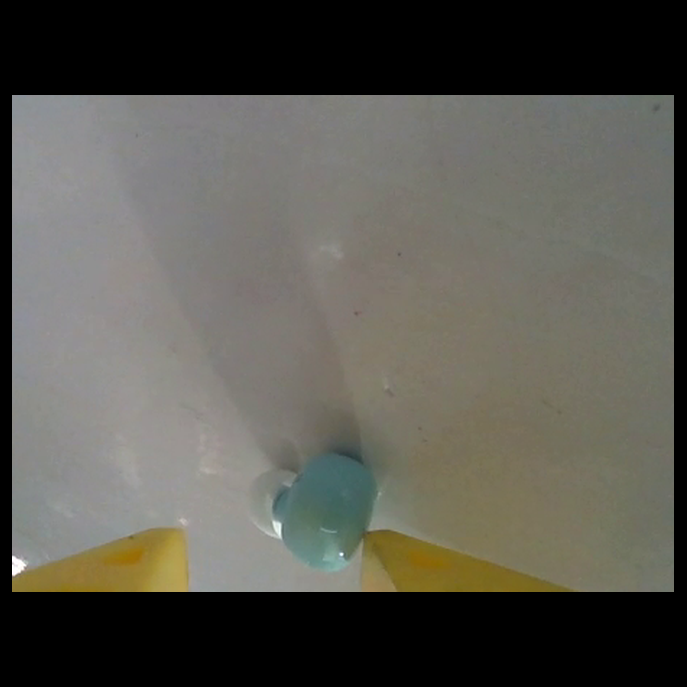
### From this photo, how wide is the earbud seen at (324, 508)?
18 mm

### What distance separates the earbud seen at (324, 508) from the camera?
90 mm

